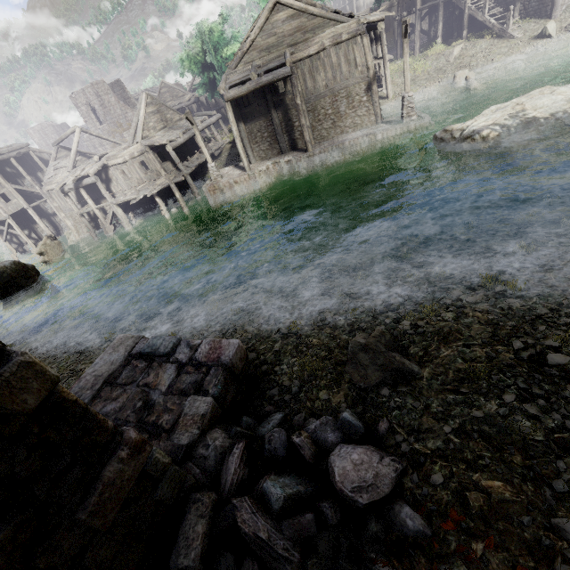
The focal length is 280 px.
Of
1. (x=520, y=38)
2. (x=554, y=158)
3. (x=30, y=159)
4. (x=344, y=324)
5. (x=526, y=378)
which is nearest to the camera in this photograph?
(x=526, y=378)

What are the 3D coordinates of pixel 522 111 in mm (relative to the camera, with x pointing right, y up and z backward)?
(9779, 7137, -11742)

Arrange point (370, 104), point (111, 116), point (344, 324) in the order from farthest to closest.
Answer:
point (111, 116)
point (370, 104)
point (344, 324)

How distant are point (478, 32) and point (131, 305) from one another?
3487cm

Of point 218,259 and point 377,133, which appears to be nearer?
point 218,259

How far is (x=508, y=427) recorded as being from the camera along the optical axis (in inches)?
145

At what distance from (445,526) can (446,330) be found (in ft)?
11.2

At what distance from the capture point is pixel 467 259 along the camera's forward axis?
765cm

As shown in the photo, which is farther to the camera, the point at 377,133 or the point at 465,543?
the point at 377,133

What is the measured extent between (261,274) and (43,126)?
254 ft

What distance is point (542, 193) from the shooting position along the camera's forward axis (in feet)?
31.1

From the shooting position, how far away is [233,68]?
19.2m

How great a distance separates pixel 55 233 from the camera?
36031mm

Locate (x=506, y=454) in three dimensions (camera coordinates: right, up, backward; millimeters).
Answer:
(2666, -2044, -3434)

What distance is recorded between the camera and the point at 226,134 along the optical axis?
107 ft

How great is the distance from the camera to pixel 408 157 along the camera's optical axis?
16250 mm

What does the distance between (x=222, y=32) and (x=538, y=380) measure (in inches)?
1803

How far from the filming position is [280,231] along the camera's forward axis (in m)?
14.6

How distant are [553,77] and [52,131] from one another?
81.0m

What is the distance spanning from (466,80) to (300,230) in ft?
59.6

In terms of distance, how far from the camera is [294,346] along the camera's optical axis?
6711mm

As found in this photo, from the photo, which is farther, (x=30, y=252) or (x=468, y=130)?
(x=30, y=252)

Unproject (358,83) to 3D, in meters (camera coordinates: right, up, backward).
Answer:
(4.96, 13.61, -19.23)
